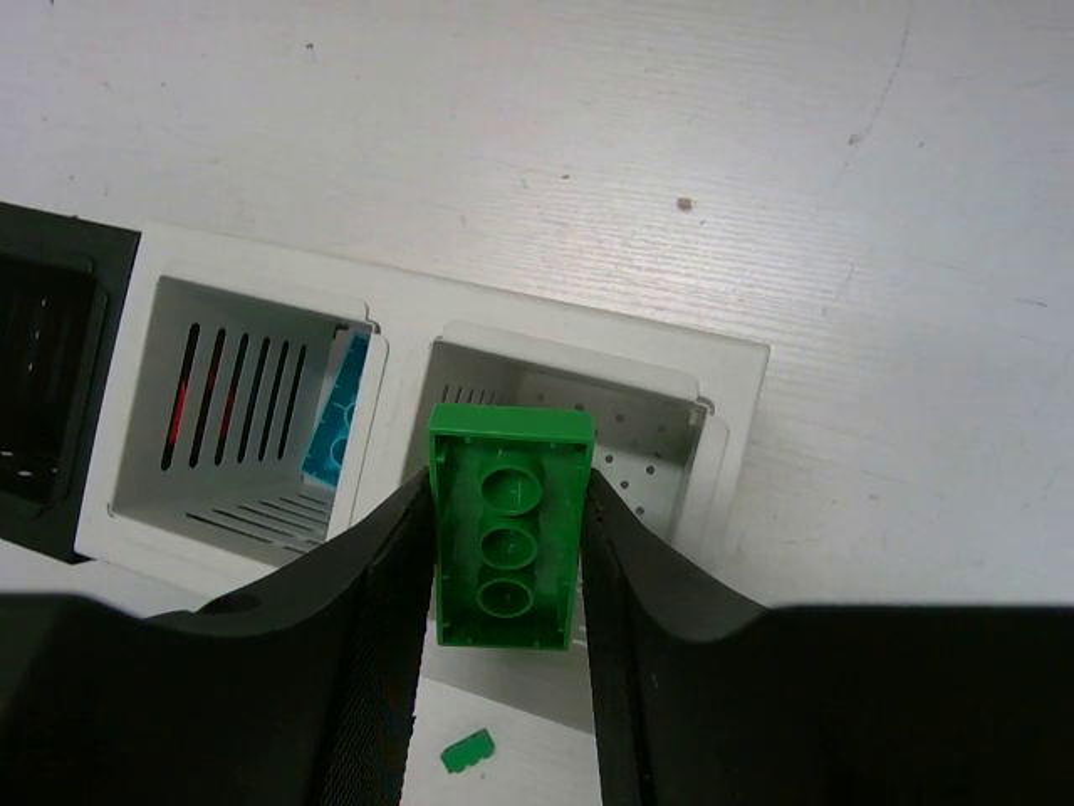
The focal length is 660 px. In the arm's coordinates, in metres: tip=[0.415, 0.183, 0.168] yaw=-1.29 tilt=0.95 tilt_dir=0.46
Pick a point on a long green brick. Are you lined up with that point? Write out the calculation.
Long green brick: at (509, 524)
Spot straight below the gripper: (509, 486)
Error right in the image ≈ 0.004 m
Error up in the image ≈ -0.006 m
Image right, in the arm's axes = (cos(yaw), sin(yaw)) = (cos(-1.29), sin(-1.29)) = (0.277, -0.961)
Image up, in the arm's axes = (-sin(yaw), cos(yaw)) = (0.961, 0.277)
Move = error right × image right + error up × image up = 0.004 × (0.277, -0.961) + (-0.006) × (0.961, 0.277) = (-0.005, -0.006) m
New position = tip + move = (0.415, 0.183) + (-0.005, -0.006) = (0.410, 0.177) m
Length of the move = √((-0.005)² + (-0.006)²) = 0.008 m
Lined up (within 0.02 m)? 0.008 < 0.02, so yes
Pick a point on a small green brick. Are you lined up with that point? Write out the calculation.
Small green brick: at (469, 751)
Spot straight below the gripper: (509, 486)
Error right in the image ≈ -0.061 m
Error up in the image ≈ -0.134 m
Image right, in the arm's axes = (cos(yaw), sin(yaw)) = (cos(-1.29), sin(-1.29)) = (0.277, -0.961)
Image up, in the arm's axes = (-sin(yaw), cos(yaw)) = (0.961, 0.277)
Move = error right × image right + error up × image up = -0.061 × (0.277, -0.961) + (-0.134) × (0.961, 0.277) = (-0.146, 0.022) m
New position = tip + move = (0.415, 0.183) + (-0.146, 0.022) = (0.269, 0.205) m
Length of the move = √((-0.146)² + 0.022²) = 0.148 m
Lined up (within 0.02 m)? 0.148 ≥ 0.02, so no
